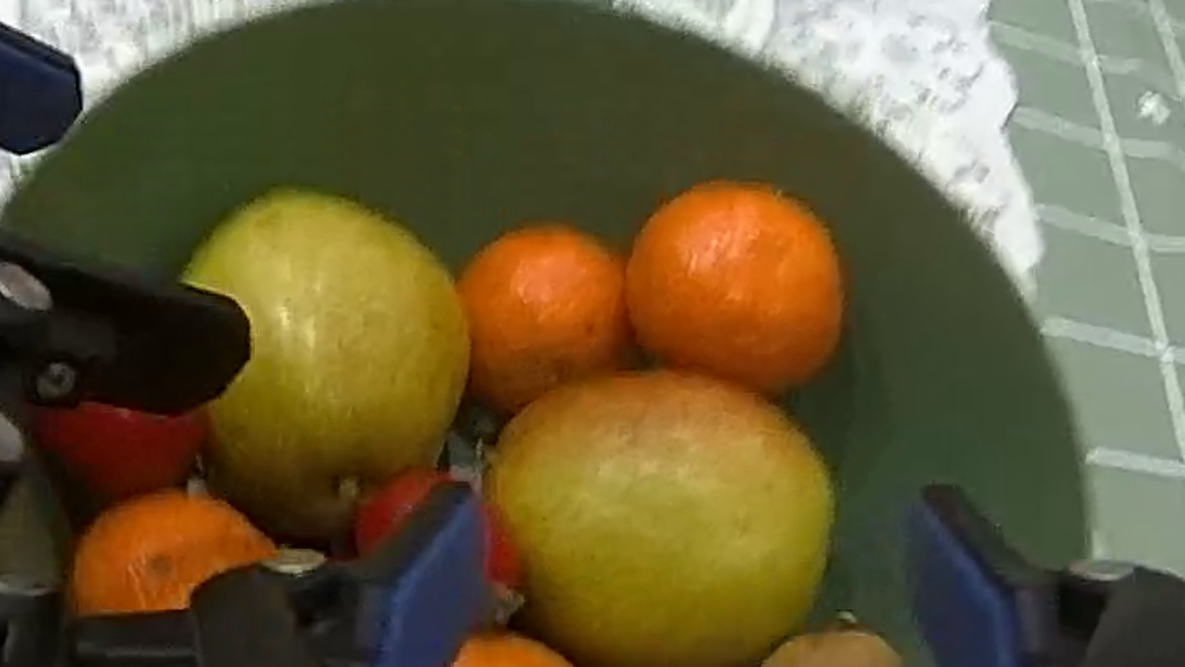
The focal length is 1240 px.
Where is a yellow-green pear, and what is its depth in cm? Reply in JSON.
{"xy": [334, 352], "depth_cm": 21.3}
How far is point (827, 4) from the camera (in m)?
0.443
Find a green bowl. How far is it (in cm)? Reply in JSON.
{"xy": [556, 81], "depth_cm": 26.7}
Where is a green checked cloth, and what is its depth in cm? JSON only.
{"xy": [1180, 294], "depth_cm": 38.4}
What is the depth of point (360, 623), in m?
0.089
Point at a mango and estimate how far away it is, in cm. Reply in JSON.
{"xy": [663, 524], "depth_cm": 21.2}
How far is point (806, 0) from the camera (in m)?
0.439
